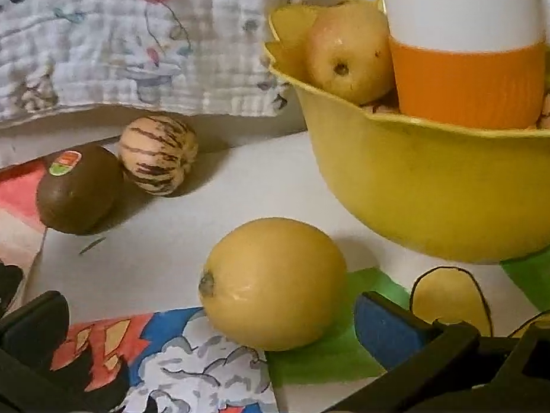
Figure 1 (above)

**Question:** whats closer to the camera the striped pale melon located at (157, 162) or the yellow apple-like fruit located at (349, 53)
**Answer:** The yellow apple-like fruit.

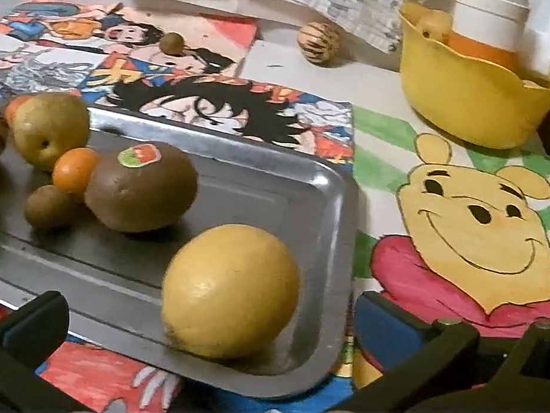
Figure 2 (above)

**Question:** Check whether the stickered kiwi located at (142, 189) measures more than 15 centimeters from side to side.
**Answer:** No.

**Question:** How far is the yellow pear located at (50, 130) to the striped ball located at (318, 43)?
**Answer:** About 35.3 centimeters.

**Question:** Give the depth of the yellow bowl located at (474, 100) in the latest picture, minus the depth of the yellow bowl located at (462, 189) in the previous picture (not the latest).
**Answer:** 20.5 centimeters.

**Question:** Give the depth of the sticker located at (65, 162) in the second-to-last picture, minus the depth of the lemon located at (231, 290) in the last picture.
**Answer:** 9.7 centimeters.

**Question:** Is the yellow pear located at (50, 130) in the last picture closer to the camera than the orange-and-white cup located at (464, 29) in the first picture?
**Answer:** No.

